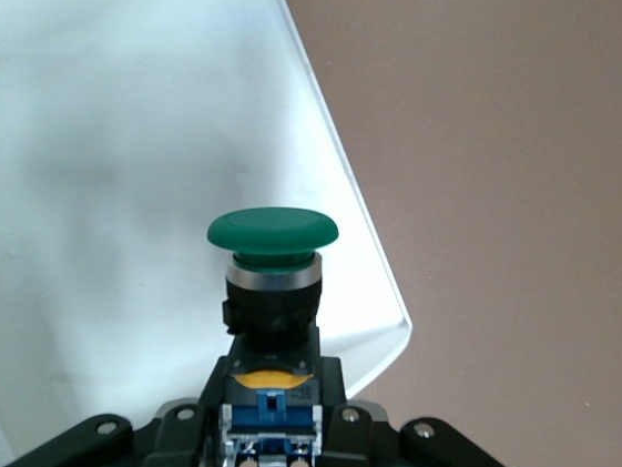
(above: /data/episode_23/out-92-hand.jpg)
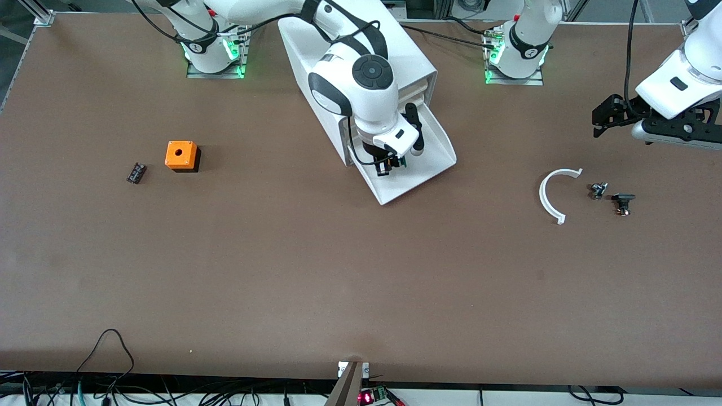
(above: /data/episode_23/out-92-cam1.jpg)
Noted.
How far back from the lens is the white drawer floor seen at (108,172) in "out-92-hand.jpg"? 255 mm
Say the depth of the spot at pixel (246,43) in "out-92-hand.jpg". 265 mm
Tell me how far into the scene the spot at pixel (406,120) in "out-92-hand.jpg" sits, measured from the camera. 320 mm
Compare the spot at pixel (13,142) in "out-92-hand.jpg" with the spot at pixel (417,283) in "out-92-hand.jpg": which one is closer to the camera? the spot at pixel (13,142) in "out-92-hand.jpg"
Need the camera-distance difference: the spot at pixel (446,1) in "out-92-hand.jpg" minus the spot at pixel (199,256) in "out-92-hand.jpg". 51 mm
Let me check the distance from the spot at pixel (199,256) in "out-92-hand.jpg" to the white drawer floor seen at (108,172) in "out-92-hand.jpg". 74 mm
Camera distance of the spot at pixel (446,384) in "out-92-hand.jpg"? 339 mm
